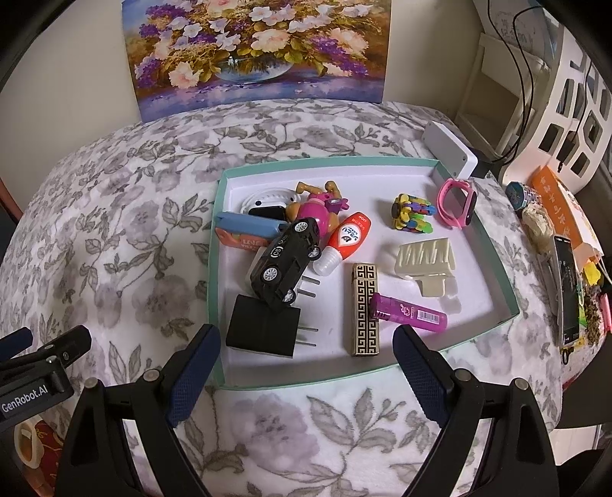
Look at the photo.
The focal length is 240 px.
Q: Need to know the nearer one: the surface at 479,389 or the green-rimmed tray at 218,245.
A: the surface at 479,389
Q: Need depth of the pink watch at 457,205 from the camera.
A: approximately 25.1 centimeters
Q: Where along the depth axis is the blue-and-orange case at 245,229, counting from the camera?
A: approximately 19.7 centimeters
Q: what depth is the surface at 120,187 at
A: approximately 29.4 centimeters
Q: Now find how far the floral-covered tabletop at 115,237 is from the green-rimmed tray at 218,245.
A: approximately 18.1 centimeters
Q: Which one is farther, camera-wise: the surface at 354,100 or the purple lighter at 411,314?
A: the surface at 354,100
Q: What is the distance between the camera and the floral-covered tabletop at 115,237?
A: approximately 24.2 centimeters
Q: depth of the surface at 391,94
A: approximately 43.8 centimeters
